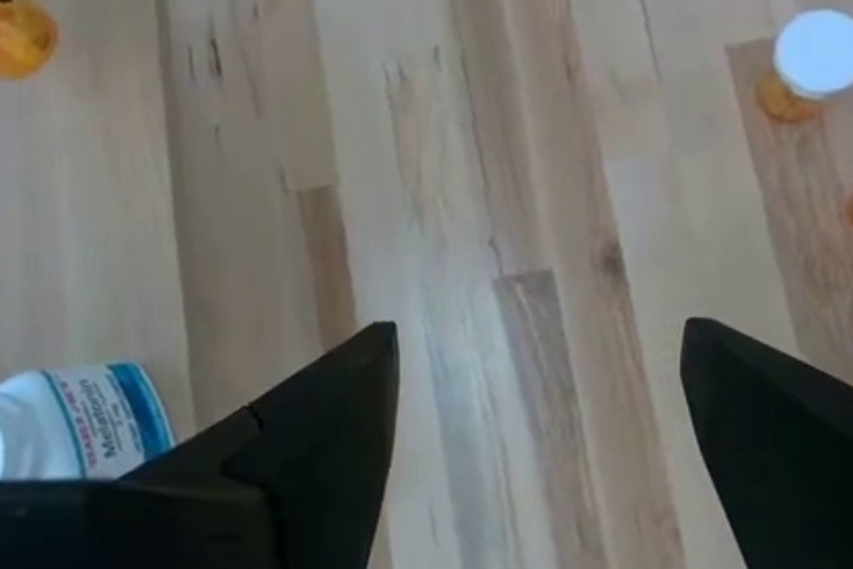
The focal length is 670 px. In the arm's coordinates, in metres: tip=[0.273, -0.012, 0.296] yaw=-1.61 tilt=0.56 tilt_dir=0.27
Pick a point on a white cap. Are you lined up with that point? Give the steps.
White cap: at (823, 46)
Spot straight below the gripper: (593, 360)
Error right in the image ≈ 0.124 m
Error up in the image ≈ 0.159 m
Image right, in the arm's axes = (cos(yaw), sin(yaw)) = (cos(-1.61), sin(-1.61)) = (-0.039, -0.999)
Image up, in the arm's axes = (-sin(yaw), cos(yaw)) = (0.999, -0.039)
Move = error right · image right + error up · image up = 0.124 · (-0.039, -0.999) + 0.159 · (0.999, -0.039) = (0.154, -0.130) m
Goal = tip + move = (0.273, -0.012) + (0.154, -0.130) = (0.427, -0.142) m
Length of the move = √(0.154² + (-0.130)²) = 0.202 m
Lined up (within 0.02 m)? 0.202 ≥ 0.02, so no
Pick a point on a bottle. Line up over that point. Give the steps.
Bottle: at (71, 423)
Spot straight below the gripper: (593, 360)
Error right in the image ≈ -0.180 m
Error up in the image ≈ -0.023 m
Image right, in the arm's axes = (cos(yaw), sin(yaw)) = (cos(-1.61), sin(-1.61)) = (-0.039, -0.999)
Image up, in the arm's axes = (-sin(yaw), cos(yaw)) = (0.999, -0.039)
Move = error right · image right + error up · image up = -0.180 · (-0.039, -0.999) + (-0.023) · (0.999, -0.039) = (-0.016, 0.181) m
Goal = tip + move = (0.273, -0.012) + (-0.016, 0.181) = (0.257, 0.169) m
Length of the move = √((-0.016)² + 0.181²) = 0.182 m
Lined up to begin with (within 0.02 m)? 0.182 ≥ 0.02, so no
